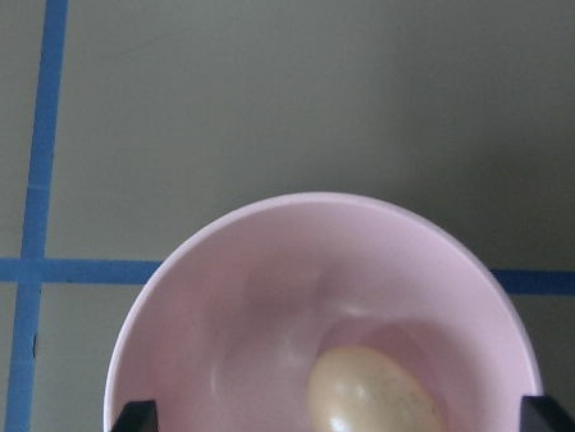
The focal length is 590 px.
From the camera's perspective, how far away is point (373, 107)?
0.250 metres

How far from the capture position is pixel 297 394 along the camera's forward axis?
9.10 inches

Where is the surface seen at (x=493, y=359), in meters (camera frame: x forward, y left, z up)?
(0.199, -0.069, -0.048)

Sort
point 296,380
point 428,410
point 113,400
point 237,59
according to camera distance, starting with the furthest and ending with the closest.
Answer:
point 237,59 > point 296,380 > point 428,410 > point 113,400

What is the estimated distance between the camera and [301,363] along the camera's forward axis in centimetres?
23.2

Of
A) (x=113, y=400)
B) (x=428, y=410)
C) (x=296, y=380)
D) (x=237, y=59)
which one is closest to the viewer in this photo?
(x=113, y=400)

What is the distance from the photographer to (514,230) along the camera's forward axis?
24.3cm

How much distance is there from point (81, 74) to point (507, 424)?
21.4cm

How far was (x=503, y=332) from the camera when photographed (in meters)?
0.192

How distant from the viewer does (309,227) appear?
0.203 m

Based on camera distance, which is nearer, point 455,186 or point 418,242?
point 418,242

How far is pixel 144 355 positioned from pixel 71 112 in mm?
114

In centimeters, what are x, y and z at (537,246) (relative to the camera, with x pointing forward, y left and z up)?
(24.2, -10.2, -1.2)

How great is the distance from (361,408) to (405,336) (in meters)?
0.036

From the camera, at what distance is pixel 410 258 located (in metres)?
0.207

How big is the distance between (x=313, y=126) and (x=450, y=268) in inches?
3.44

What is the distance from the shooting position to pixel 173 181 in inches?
9.76

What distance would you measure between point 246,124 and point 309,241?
6.6 centimetres

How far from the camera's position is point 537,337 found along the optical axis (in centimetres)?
23.8

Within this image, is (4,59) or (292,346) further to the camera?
(4,59)

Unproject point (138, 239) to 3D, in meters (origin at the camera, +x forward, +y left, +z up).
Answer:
(0.246, 0.061, -0.009)

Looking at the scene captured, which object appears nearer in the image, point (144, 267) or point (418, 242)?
point (418, 242)

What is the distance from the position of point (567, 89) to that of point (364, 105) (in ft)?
0.284
